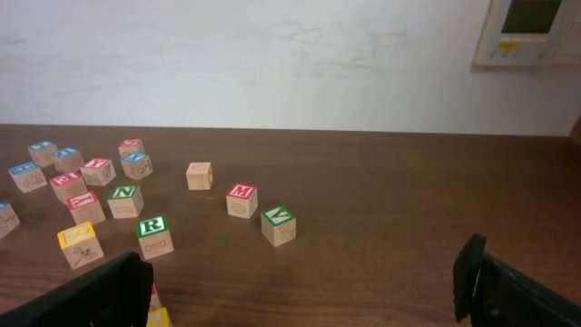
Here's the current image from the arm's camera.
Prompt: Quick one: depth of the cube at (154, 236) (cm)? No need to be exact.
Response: about 31 centimeters

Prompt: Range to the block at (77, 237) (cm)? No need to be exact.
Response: about 30 centimeters

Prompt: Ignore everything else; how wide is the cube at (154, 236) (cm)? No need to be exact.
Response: about 3 centimeters

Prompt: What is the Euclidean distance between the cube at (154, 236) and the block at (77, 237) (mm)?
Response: about 78 millimeters

